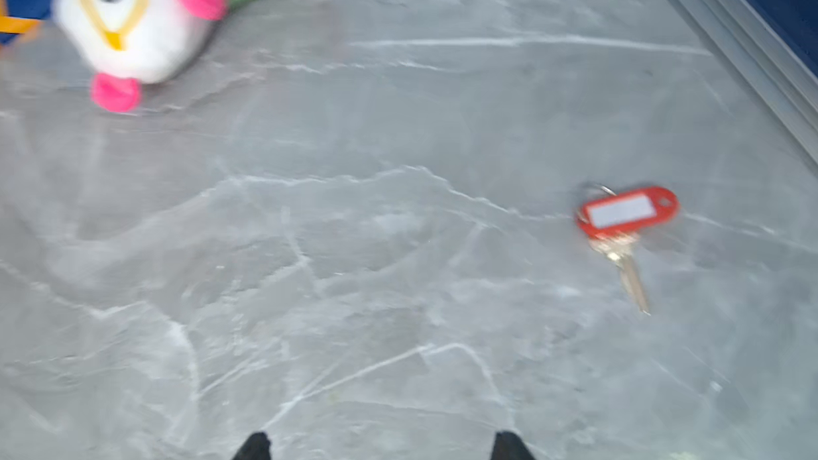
[request] What is the remaining forward travel for the fingers to reach the red-tagged key near column 627, row 213?
[reply] 15.0 cm
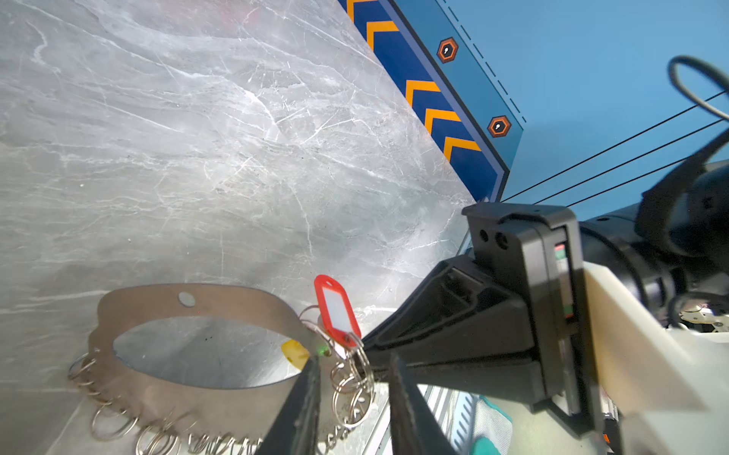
[request] What is the remaining forward travel for the fingers to reach the red key near column 336, row 311?
[reply] 4.0 cm
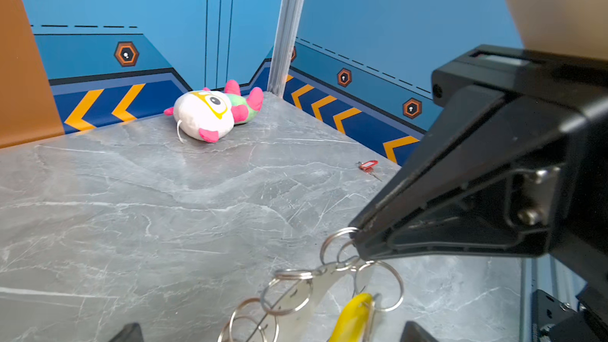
[request] What is the remaining forward travel for the fingers to reach the yellow key near column 346, row 332?
[reply] 2.4 cm
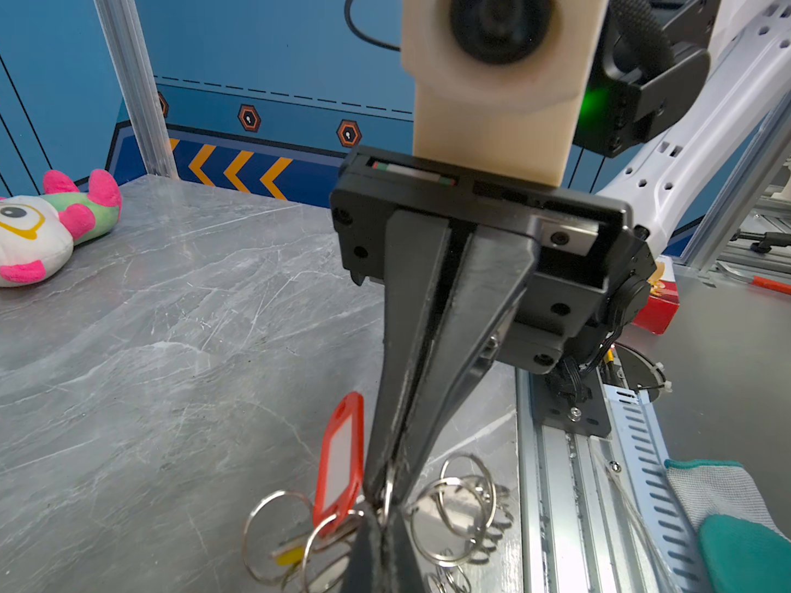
[request] What is the remaining forward travel for the fingers to reach the red-orange key near column 340, row 464?
[reply] 1.8 cm
